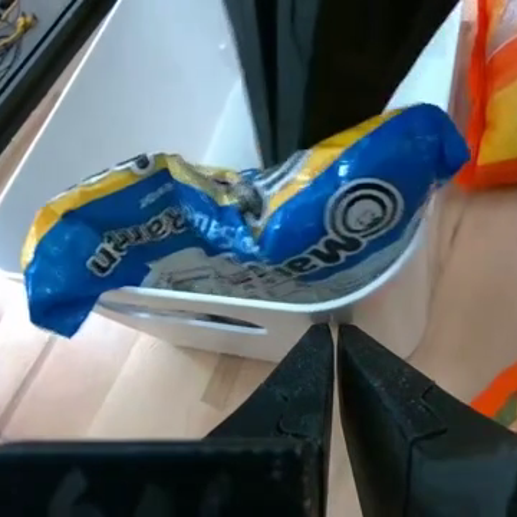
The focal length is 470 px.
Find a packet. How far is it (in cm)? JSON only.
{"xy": [289, 231], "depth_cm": 9.5}
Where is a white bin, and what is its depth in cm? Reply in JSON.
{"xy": [151, 99], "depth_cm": 20.8}
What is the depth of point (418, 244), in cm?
10.2
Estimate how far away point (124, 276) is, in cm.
11.7
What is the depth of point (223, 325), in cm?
13.3
